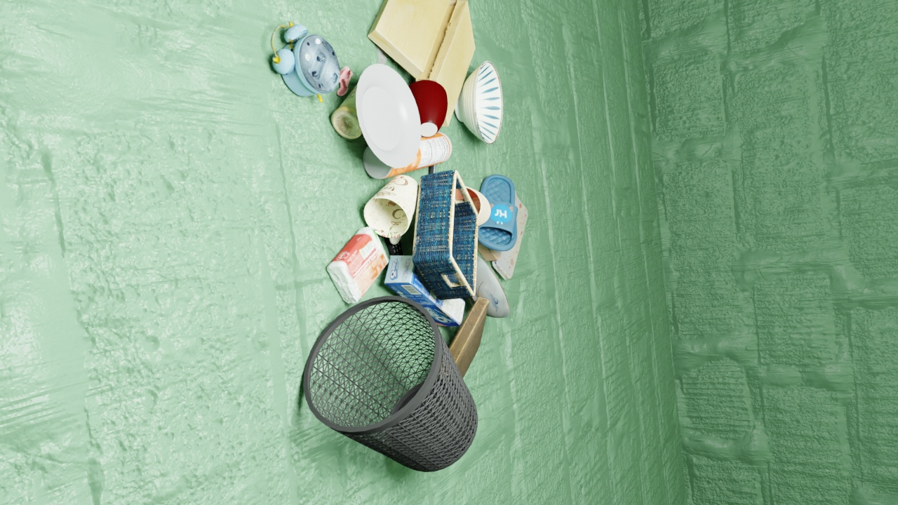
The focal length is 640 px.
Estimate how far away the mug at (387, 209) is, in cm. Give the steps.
Edges: (415, 180), (374, 231)
True size ≈ 11.5 cm
Apparent size = √((415 - 374)² + (231 - 180)²) = 65 px
Depth = focal length · true size / apparent size = 640 · 11.5 / 65 = 113.2 cm
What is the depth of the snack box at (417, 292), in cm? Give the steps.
Edges: (388, 262), (462, 320)
True size ≈ 17.4 cm
Apparent size = √((462 - 388)² + (320 - 262)²) = 94 px
Depth = focal length · true size / apparent size = 640 · 17.4 / 94 = 118.5 cm
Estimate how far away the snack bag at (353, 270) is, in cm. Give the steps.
Edges: (380, 238), (337, 289)
True size ≈ 11.0 cm
Apparent size = √((380 - 337)² + (289 - 238)²) = 67 px
Depth = focal length · true size / apparent size = 640 · 11.0 / 67 = 105.1 cm
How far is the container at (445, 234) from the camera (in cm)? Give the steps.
Edges: (448, 170), (444, 299)
True size ≈ 22.7 cm
Apparent size = √((448 - 444)² + (299 - 170)²) = 129 px
Depth = focal length · true size / apparent size = 640 · 22.7 / 129 = 112.6 cm
